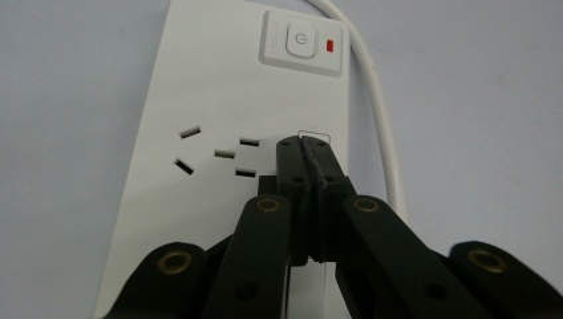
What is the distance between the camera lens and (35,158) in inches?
4.77

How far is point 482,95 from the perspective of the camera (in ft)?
0.587

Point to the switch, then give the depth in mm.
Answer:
(300, 39), 131 mm

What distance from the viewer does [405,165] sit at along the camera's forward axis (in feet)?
0.508

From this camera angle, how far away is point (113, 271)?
0.096 metres

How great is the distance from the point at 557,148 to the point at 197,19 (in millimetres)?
224

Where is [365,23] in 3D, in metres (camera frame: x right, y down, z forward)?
(0.053, -0.083, 0.176)

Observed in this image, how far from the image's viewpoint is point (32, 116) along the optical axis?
0.125 m

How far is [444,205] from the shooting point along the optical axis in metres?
0.153

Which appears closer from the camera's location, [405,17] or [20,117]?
[20,117]

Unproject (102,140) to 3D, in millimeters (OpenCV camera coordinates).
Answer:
(-80, -8, 129)

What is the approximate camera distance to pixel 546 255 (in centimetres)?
15.7

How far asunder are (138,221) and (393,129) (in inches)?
5.23

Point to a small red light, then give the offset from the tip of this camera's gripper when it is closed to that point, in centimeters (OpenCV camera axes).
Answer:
[331, 44], offset (1.3, -6.0, 2.2)

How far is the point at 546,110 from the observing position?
0.186 metres

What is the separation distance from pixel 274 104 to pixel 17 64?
119 millimetres

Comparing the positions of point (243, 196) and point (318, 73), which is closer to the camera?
point (243, 196)

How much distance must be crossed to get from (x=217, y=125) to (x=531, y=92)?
0.207 metres

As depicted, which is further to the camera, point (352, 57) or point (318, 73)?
point (352, 57)
